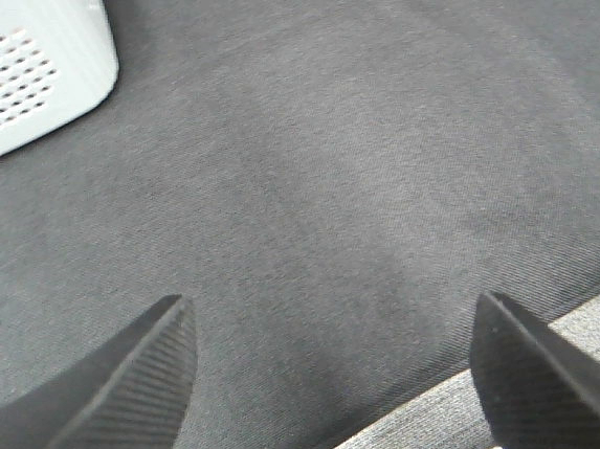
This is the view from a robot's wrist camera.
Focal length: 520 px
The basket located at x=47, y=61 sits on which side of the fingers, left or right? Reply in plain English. Horizontally, the basket located at x=47, y=61 is offset from the gripper to the left.
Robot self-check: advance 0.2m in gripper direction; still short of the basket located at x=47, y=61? yes
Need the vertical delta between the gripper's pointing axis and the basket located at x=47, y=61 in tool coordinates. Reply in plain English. The gripper's vertical error to the basket located at x=47, y=61, expressed in its own frame, is 0.03m up.
